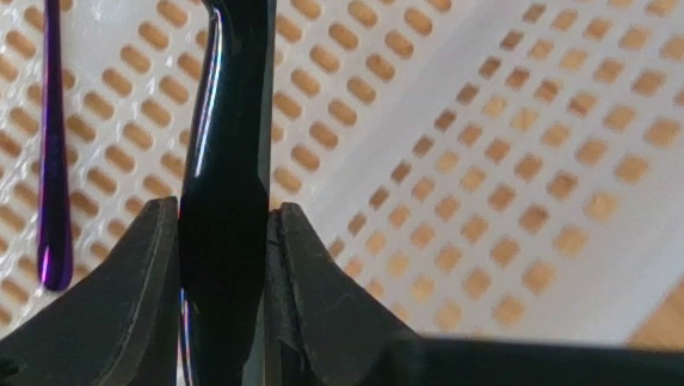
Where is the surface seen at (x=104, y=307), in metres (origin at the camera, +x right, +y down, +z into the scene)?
(-0.029, 0.014, 0.091)

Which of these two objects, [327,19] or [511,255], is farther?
[327,19]

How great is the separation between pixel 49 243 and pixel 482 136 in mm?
137

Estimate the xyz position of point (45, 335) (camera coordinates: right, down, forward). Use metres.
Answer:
(-0.032, 0.016, 0.081)

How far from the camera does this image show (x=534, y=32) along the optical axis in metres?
0.222

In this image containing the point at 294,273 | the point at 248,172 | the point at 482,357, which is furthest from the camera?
the point at 248,172

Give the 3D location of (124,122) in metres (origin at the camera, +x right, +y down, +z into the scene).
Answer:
(-0.070, -0.022, 0.238)

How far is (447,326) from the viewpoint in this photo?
0.182m

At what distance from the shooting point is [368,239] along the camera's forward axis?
22.5 cm

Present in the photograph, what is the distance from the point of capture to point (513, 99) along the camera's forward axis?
0.212m

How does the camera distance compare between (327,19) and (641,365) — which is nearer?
(641,365)

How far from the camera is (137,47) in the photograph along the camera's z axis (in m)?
0.234

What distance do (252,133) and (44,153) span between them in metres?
0.134

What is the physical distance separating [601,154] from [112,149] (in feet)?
0.469

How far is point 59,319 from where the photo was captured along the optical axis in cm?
8.6

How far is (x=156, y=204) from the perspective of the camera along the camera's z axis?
14.2 centimetres

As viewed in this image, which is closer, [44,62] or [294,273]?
[294,273]

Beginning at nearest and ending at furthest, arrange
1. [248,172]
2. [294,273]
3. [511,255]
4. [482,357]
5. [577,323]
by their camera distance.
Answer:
[482,357]
[294,273]
[248,172]
[577,323]
[511,255]

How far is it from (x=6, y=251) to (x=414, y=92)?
14.1 centimetres

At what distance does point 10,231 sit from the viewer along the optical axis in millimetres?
238

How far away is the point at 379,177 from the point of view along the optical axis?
0.783 feet

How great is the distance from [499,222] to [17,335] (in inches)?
5.06

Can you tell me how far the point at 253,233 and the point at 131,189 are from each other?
0.126 metres
